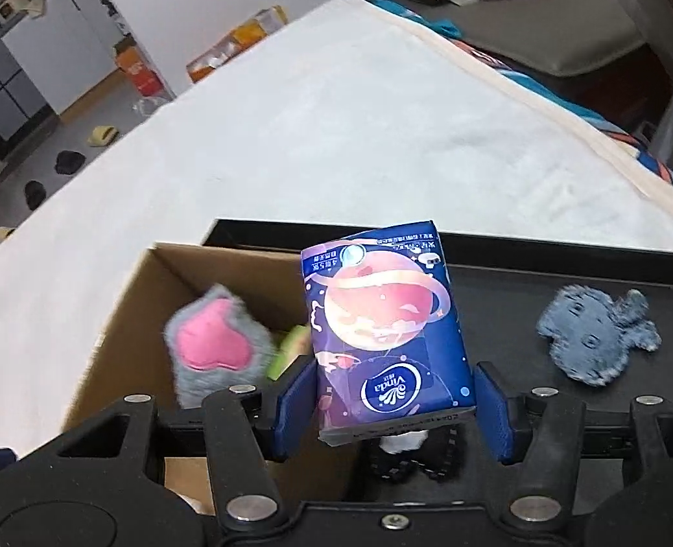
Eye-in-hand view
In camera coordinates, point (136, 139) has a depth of 726 millimetres.
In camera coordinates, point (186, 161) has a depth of 599 millimetres.
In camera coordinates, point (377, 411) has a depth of 127 millimetres.
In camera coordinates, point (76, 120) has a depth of 2408 millimetres.
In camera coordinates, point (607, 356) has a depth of 240 millimetres.
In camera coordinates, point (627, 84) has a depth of 512 millimetres.
